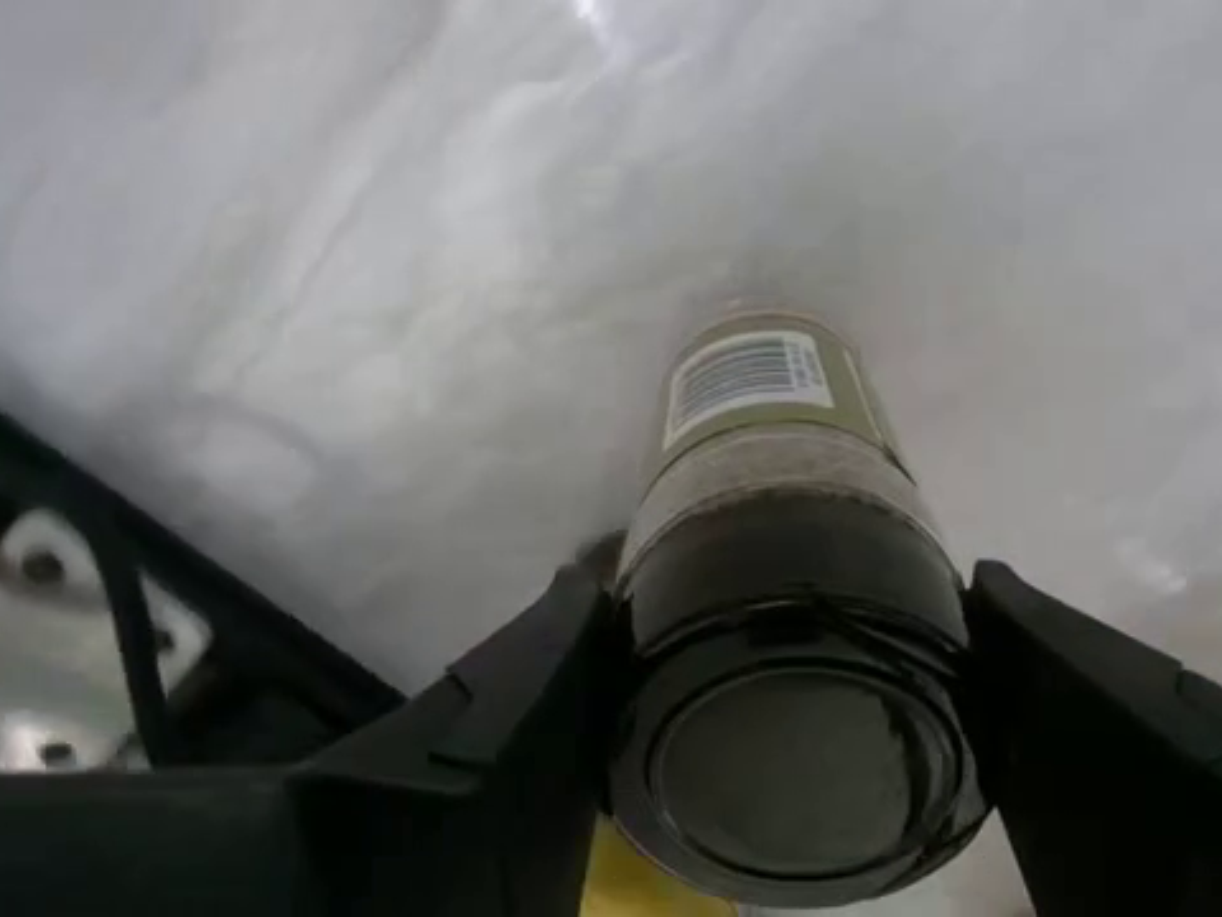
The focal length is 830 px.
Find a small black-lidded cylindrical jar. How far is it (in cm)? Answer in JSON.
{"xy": [793, 640], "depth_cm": 8.3}
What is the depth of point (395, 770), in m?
0.058
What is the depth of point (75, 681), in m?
0.210
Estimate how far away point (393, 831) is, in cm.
4.5
